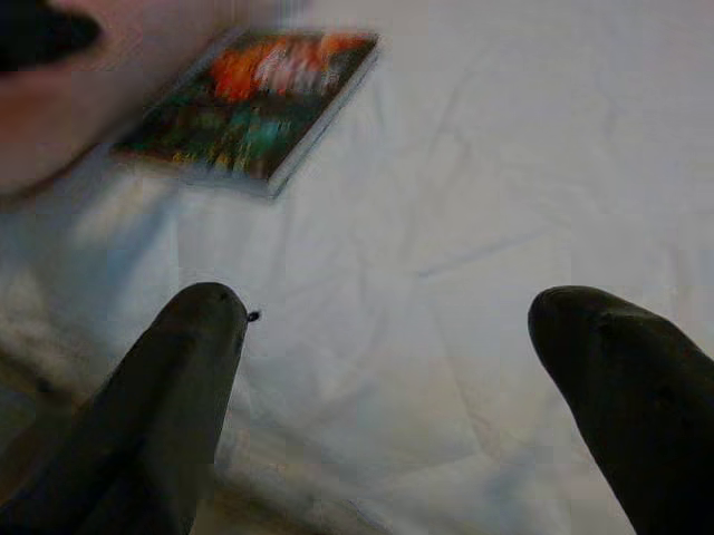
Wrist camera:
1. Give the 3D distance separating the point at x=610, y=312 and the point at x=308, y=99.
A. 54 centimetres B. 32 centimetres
B
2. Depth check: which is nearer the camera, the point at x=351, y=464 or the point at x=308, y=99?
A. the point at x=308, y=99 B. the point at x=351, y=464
B
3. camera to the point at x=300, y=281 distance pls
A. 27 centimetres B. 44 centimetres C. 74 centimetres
A
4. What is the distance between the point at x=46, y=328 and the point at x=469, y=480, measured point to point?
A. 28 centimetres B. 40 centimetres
A
